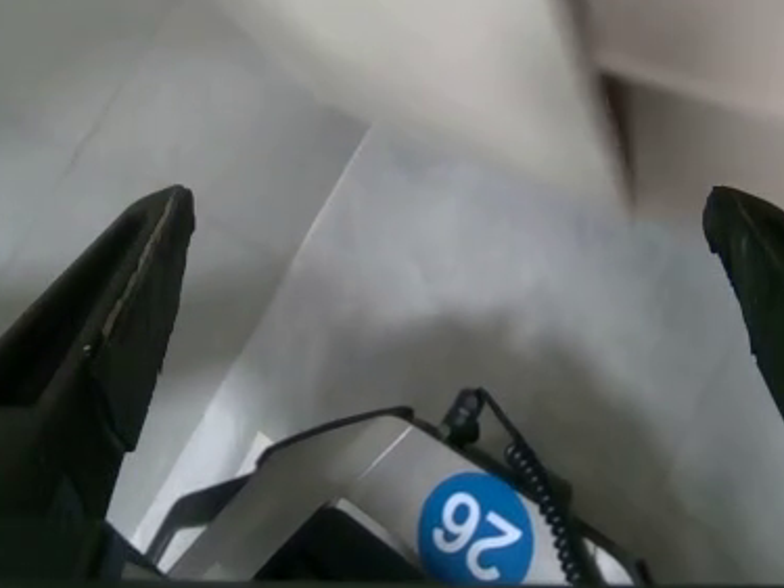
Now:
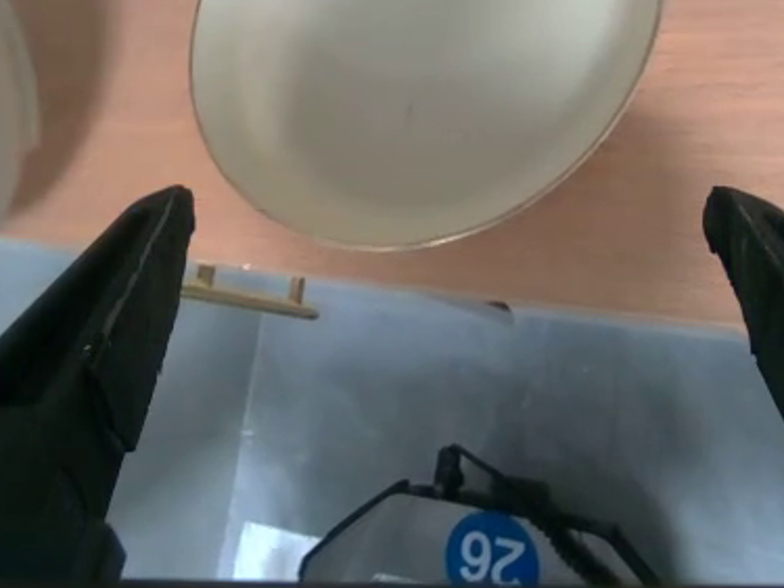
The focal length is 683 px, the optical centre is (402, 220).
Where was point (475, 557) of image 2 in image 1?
[456, 524]
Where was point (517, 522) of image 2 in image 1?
[522, 503]
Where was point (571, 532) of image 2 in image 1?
[587, 543]
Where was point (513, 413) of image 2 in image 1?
[562, 392]
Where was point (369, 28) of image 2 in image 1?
out of view
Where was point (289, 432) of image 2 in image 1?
[314, 323]
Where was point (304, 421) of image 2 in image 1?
[333, 318]
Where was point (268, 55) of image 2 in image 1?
out of view
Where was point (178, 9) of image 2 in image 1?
out of view
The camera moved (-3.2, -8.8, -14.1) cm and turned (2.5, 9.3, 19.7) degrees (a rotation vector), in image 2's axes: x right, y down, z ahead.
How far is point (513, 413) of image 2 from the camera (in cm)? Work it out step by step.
Same point in image 1: (562, 392)
Lens distortion: small
Without the rotation = (562, 392) rotated by (-2.5, -9.3, -19.7) degrees = (504, 373)
Disparity in y = 373 − 413 = -40 px
Pixels from centre = 373 − 220 = 153 px
Depth = (focal length × move down − pixels from centre × move ahead) / disparity = (683 × (-8.8) − 153 × (-14.1)) / (-40) = (-6010.4 − (-2157.3)) / (-40) = -3853.1 / (-40) = 96.3 cm
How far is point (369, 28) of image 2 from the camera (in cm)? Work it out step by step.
Same point in image 1: out of view, so can't triangulate
Depth ≈ 23.0 cm
